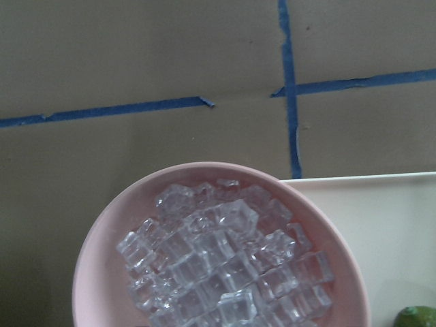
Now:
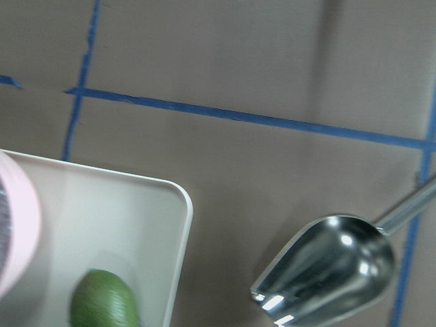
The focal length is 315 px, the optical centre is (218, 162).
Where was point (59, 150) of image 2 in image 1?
[287, 168]
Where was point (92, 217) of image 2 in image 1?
[356, 241]
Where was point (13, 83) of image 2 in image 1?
[203, 103]
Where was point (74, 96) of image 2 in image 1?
[285, 98]
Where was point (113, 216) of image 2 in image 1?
[384, 234]
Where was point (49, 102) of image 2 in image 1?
[255, 114]
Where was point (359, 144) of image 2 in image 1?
out of view
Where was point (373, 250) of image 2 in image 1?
out of view
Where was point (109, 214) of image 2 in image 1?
[377, 232]
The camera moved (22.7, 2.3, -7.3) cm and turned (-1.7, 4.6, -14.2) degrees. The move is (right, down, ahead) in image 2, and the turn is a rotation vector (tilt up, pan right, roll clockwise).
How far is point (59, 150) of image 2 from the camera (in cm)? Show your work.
In image 1: (287, 168)
Lens distortion: small
With the camera's turn undone = (287, 168) rotated by (1.7, -4.6, 14.2) degrees = (259, 172)
Shift in x = 259 - 59 = 200 px
Pixels from centre = 259 - 218 = 41 px
Depth = (focal length * move right - pixels from centre * move ahead) / shift = (315 * 22.7 - 41 * (-7.3)) / 200 = (7150.5 - (-299.3)) / 200 = 7449.8 / 200 = 37.2 cm
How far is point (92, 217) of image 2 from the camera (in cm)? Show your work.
In image 1: (356, 241)
Lens distortion: small
With the camera's turn undone = (356, 241) rotated by (1.7, -4.6, 14.2) degrees = (305, 256)
Shift in x = 305 - 92 = 213 px
Pixels from centre = 305 - 218 = 87 px
Depth = (focal length * move right - pixels from centre * move ahead) / shift = (315 * 22.7 - 87 * (-7.3)) / 213 = (7150.5 - (-635.1)) / 213 = 7785.6 / 213 = 36.6 cm
